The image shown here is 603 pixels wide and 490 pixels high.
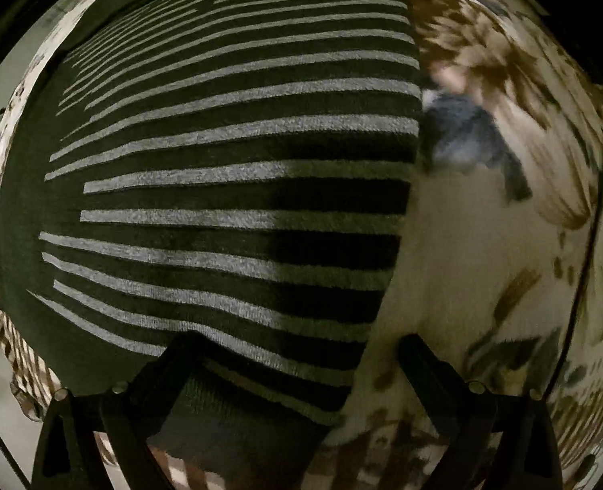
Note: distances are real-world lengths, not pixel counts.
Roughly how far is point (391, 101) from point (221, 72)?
0.244 feet

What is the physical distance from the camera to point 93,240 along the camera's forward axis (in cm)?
10.1

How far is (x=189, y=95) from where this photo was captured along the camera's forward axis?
0.09m

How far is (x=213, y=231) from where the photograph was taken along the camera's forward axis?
8.9 centimetres

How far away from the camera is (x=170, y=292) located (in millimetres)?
95

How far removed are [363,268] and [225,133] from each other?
0.07 meters

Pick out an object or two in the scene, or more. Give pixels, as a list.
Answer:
- floral bedsheet (476, 250)

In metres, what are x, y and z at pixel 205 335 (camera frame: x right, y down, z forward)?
(-0.040, 0.037, 0.092)

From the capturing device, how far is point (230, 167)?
0.09 m

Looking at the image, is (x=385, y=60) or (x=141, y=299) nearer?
(x=385, y=60)

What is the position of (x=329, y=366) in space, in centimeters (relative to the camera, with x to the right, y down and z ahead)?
(1.1, 4.5, 8.3)

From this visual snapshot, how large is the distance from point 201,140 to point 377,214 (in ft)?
0.24

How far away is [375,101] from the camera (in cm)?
7.4

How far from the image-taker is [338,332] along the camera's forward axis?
8.2 cm

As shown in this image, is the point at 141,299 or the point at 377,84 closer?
the point at 377,84

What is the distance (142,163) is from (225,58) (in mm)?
63

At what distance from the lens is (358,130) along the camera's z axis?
0.247 feet
